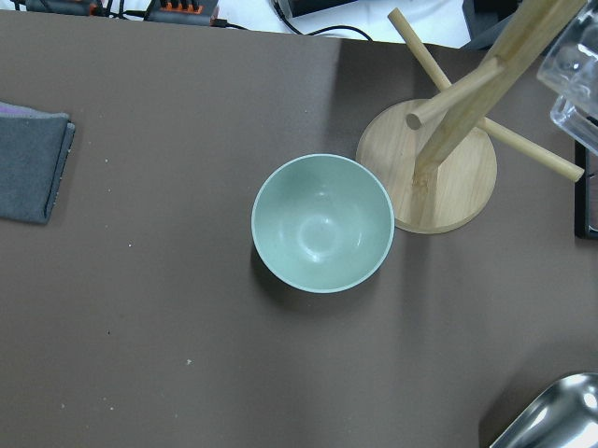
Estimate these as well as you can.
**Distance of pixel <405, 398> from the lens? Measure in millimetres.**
Estimated at 428 millimetres.

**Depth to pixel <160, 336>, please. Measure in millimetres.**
It's about 446 millimetres away.

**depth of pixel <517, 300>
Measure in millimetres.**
Approximately 445 millimetres.

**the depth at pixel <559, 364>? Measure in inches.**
Looks like 17.0 inches.

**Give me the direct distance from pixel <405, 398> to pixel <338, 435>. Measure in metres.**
Around 0.076 metres, point to point.

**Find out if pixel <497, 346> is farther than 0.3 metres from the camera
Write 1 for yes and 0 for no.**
1

